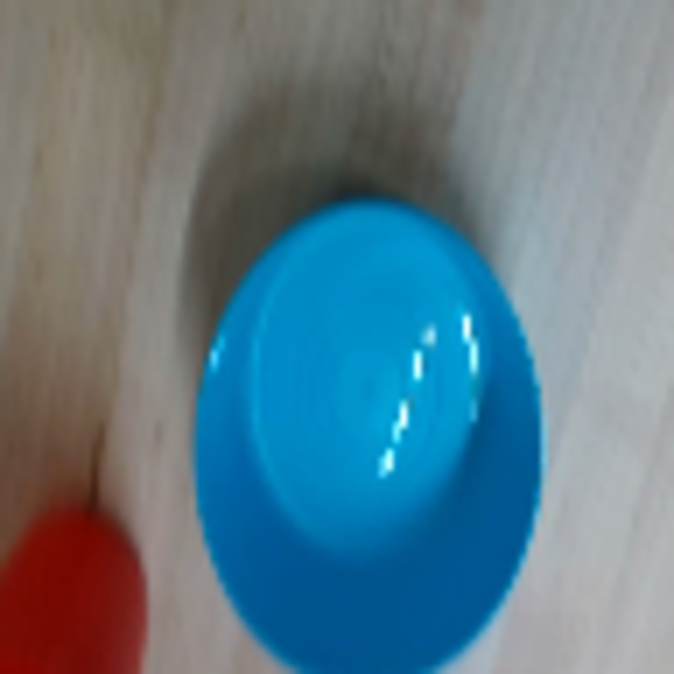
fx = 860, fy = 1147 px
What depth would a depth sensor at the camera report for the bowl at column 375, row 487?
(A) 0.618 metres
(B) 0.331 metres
(B)

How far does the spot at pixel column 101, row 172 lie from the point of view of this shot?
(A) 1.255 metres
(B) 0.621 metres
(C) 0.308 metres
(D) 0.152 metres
(C)

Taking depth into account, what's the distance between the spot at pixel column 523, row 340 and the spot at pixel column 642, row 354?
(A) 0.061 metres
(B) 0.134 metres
(A)

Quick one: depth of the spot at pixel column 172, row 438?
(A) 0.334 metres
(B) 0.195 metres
(A)

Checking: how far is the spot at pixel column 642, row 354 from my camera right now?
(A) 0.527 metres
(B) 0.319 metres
(B)

